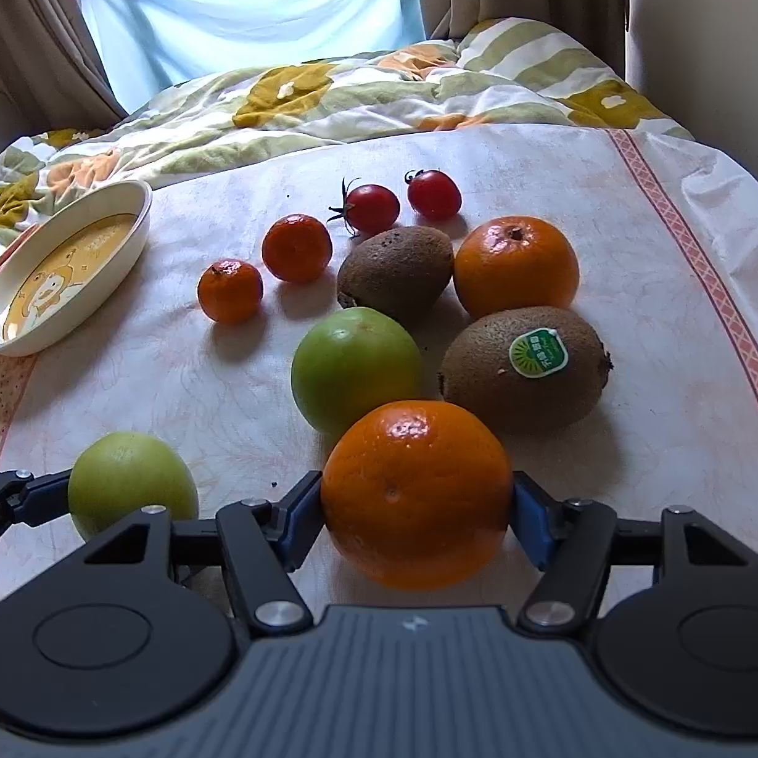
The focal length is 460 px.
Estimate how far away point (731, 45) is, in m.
0.591
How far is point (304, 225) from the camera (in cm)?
24.0
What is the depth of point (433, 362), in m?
0.213
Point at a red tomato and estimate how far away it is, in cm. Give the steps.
Location: (432, 193)
Endpoints: (408, 199), (459, 190)
Apparent span = √((459 − 408)² + (199 − 190)²) = 52 px
Actual span ≈ 3.2 cm
Depth = focal length × actual span ÷ apparent span = 460 × 3.2 ÷ 52 = 28.3 cm
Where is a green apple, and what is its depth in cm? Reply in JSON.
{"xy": [127, 472], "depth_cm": 13.9}
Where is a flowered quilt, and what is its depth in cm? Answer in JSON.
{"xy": [514, 71], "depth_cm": 87.0}
